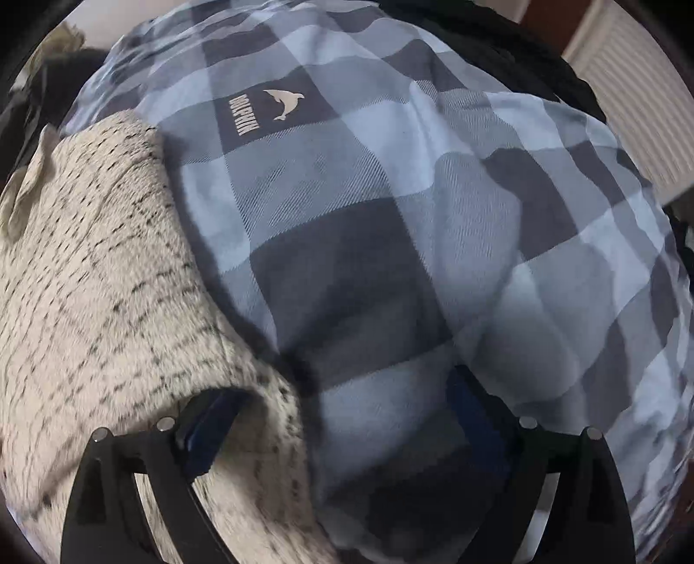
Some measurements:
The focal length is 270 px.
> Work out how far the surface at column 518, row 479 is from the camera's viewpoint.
4.6 cm
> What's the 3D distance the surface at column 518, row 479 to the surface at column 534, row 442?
2.0 cm
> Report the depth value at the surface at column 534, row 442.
5.9 cm
